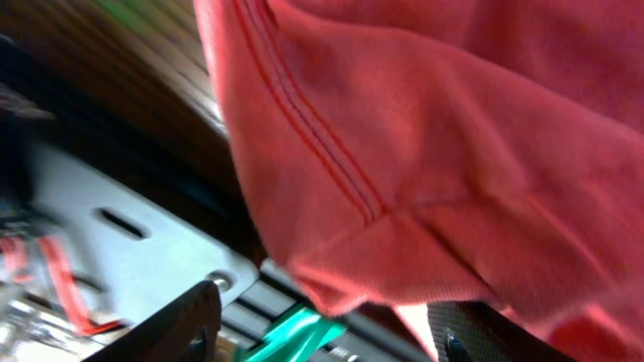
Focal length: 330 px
Query: Could you work out the distance between pixel (102, 19) and pixel (489, 63)?
1: 0.512 metres 2: 0.236 metres 3: 0.109 metres
Result: 3
Query: Estimate, in the real 3D scene, the distance from pixel (60, 305) to pixel (6, 202).
1: 0.035 metres 2: 0.077 metres 3: 0.016 metres 4: 0.167 metres
Result: 1
Query: Please tell me the depth of pixel (60, 305) as seen from the camera.
1: 0.064 metres 2: 0.100 metres
Result: 2
